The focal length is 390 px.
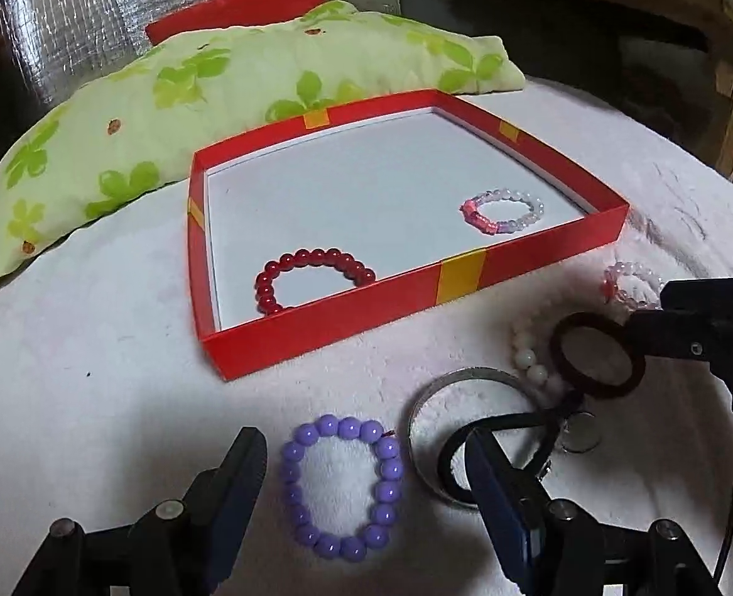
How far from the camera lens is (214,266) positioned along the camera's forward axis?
9.49 inches

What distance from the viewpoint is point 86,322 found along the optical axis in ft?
0.769

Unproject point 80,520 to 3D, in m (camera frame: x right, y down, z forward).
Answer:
(-0.147, 0.109, 0.131)

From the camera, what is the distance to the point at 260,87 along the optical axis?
373 millimetres

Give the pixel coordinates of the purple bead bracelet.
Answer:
[342,485]

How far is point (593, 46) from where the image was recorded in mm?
658

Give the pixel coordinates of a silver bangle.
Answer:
(428, 407)

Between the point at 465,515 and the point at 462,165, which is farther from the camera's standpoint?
the point at 462,165

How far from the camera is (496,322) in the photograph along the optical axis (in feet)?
0.610

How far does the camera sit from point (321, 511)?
134 mm

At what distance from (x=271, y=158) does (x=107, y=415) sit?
0.268 m

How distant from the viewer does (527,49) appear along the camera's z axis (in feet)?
2.791

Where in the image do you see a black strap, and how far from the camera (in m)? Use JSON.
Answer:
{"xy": [507, 425], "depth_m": 0.146}

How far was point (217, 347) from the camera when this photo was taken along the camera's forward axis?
0.528 feet

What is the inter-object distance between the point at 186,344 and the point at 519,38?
115.1 cm

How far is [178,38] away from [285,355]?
62.7 centimetres

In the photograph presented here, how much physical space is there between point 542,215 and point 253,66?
1.142 ft

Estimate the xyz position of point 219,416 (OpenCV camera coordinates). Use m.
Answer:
(-0.071, 0.056, 0.169)

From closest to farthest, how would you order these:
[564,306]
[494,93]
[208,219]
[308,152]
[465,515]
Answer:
[465,515] → [564,306] → [208,219] → [308,152] → [494,93]

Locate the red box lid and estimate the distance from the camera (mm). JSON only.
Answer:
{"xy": [426, 296], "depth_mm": 188}

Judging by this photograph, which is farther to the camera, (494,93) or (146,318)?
(494,93)

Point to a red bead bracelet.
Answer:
(313, 275)
